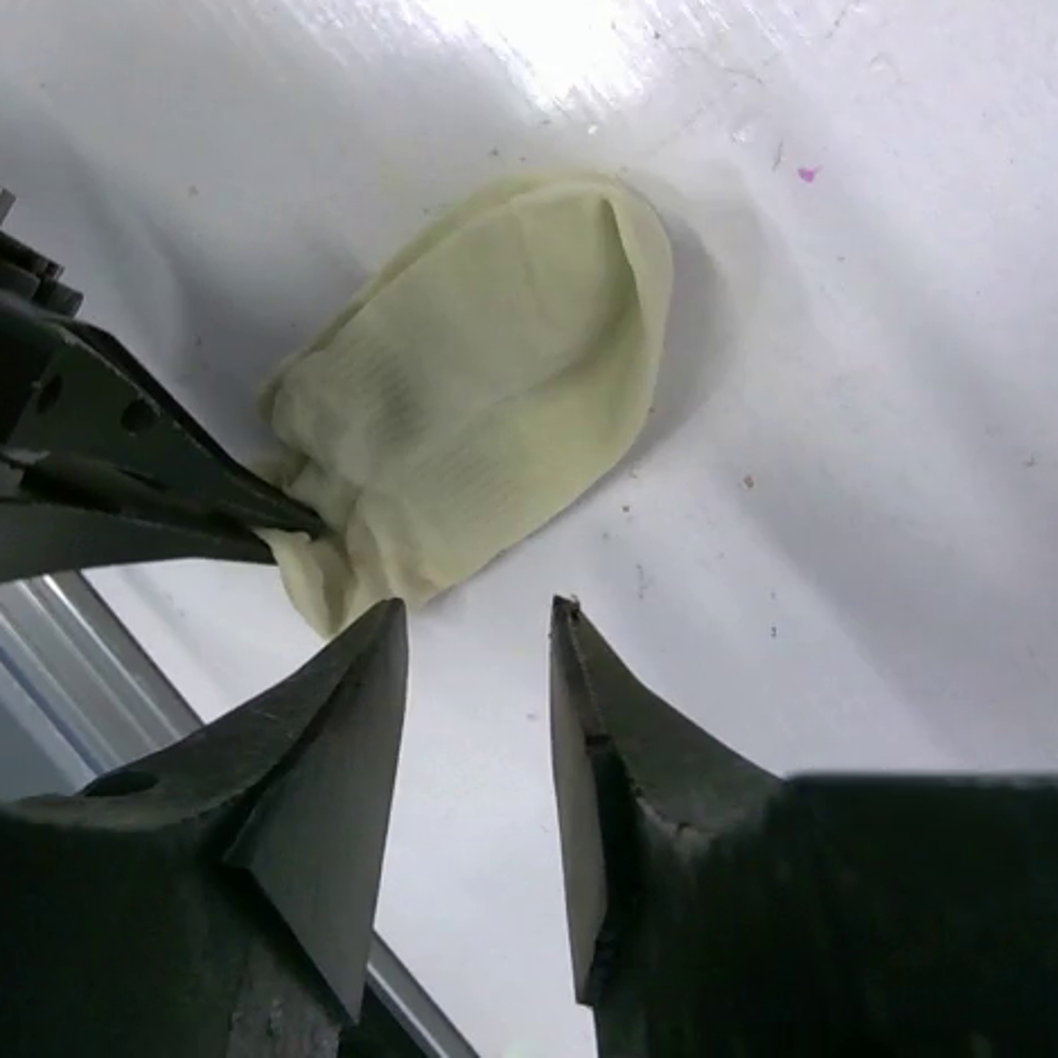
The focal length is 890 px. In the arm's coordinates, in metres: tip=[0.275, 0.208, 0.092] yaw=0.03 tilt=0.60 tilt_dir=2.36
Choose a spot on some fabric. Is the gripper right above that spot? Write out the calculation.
Fabric: pixel (481, 382)
Where the gripper would land: (618, 471)
Error right in the picture ≈ -0.033 m
Error up in the picture ≈ 0.018 m
Picture right, in the arm's axes = (cos(yaw), sin(yaw)) = (cos(0.03), sin(0.03)) = (1.000, 0.030)
Picture up, in the arm's axes = (-sin(yaw), cos(yaw)) = (-0.030, 1.000)
Move = error right * picture right + error up * picture up = -0.033 * (1.000, 0.030) + 0.018 * (-0.030, 1.000) = (-0.034, 0.017) m
New position = tip + move = (0.275, 0.208) + (-0.034, 0.017) = (0.241, 0.225) m
Length of the move = sqrt((-0.034)^2 + 0.017^2) = 0.038 m
Lined up (within 0.02 m)? 0.038 >= 0.02, so no
